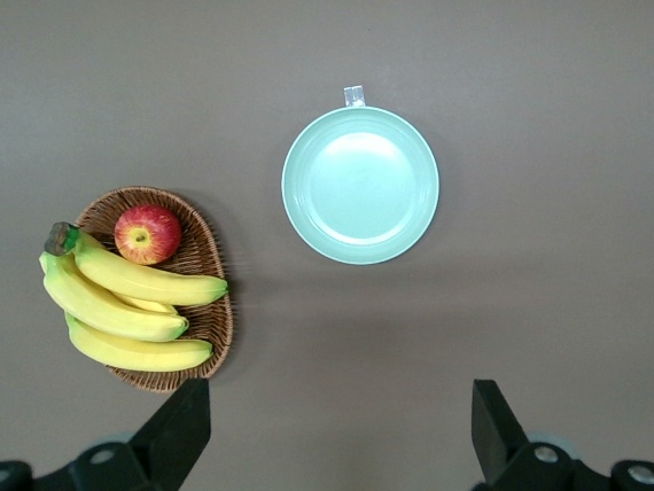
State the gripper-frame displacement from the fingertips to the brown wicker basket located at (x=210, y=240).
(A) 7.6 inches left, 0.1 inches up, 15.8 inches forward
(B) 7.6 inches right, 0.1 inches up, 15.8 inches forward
(A) 7.6 inches left, 0.1 inches up, 15.8 inches forward

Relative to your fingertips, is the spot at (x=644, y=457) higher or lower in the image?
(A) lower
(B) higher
(A) lower

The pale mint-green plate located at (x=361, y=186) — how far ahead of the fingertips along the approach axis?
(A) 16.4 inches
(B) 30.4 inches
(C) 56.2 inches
(A) 16.4 inches

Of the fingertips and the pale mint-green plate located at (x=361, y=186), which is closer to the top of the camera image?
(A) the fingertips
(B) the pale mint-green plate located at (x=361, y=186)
(B) the pale mint-green plate located at (x=361, y=186)

